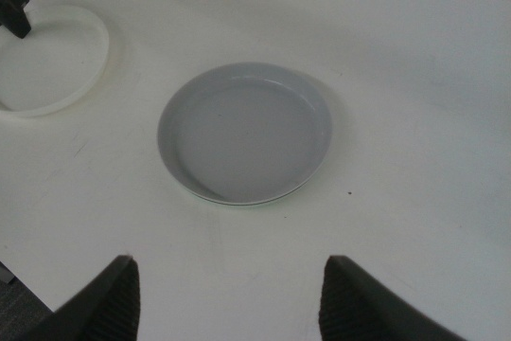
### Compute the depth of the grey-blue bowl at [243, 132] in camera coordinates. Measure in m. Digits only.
0.470

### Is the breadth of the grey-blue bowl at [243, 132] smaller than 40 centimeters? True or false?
True.

